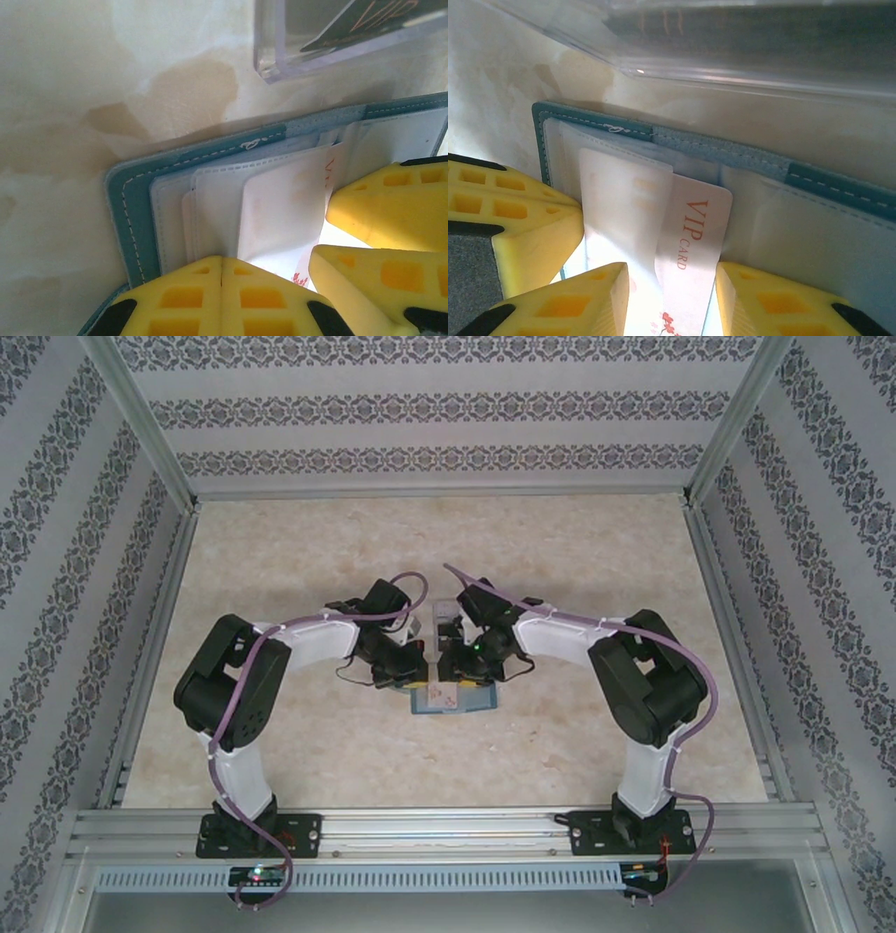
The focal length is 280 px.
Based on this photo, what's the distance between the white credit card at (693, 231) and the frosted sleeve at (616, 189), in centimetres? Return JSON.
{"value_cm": 3.1}
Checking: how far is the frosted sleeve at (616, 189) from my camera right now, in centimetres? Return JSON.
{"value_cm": 9.9}
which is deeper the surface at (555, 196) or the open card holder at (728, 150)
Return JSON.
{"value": "surface at (555, 196)"}
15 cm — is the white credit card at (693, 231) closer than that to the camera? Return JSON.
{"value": true}
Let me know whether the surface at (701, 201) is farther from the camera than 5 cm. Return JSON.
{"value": true}
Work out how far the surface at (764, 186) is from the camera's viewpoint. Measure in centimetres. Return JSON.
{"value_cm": 7.7}
